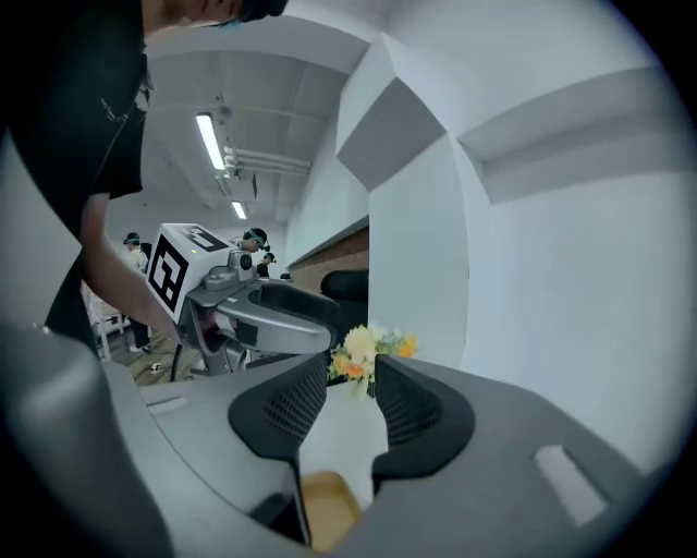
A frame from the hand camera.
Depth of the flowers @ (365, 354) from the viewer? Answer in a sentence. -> Its depth is about 31.2cm.
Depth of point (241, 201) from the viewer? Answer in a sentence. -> Its depth is about 338.1cm.
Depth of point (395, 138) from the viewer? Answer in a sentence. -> Its depth is about 41.1cm.
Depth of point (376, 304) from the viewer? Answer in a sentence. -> Its depth is about 61.5cm.
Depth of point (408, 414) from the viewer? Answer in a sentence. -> Its depth is about 7.0cm.
